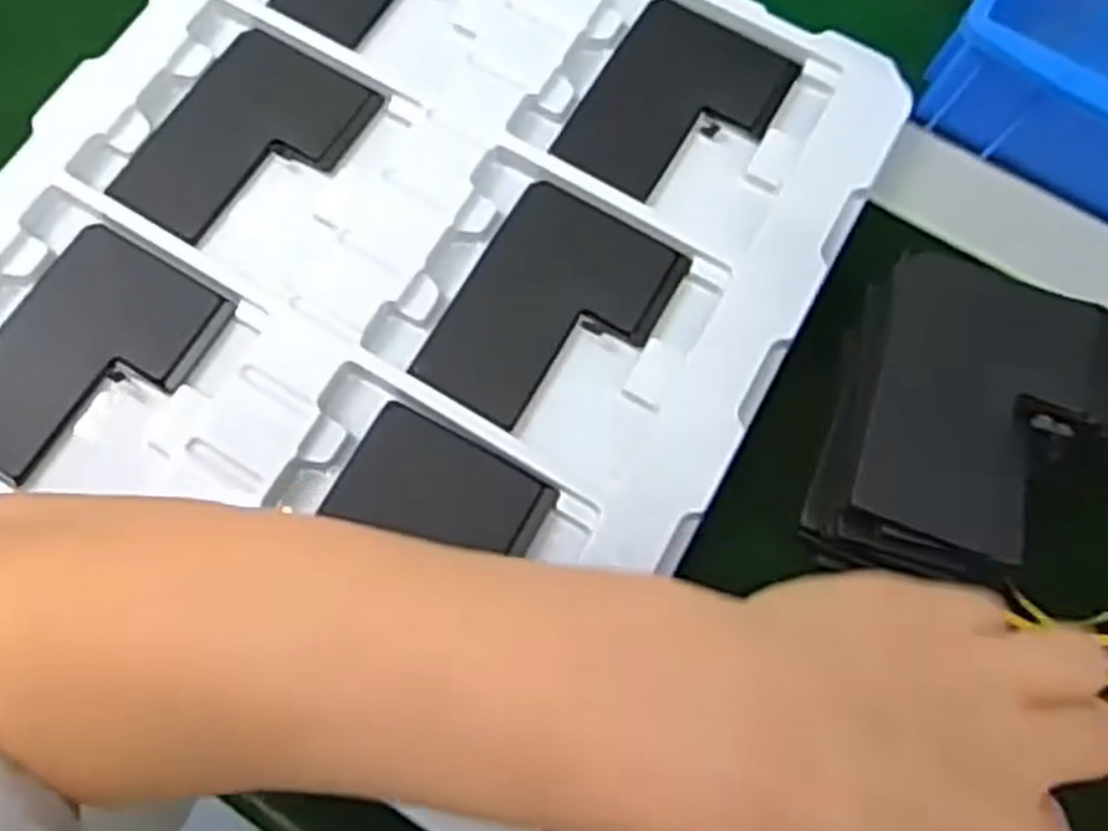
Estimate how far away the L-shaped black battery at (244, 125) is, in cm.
37.2
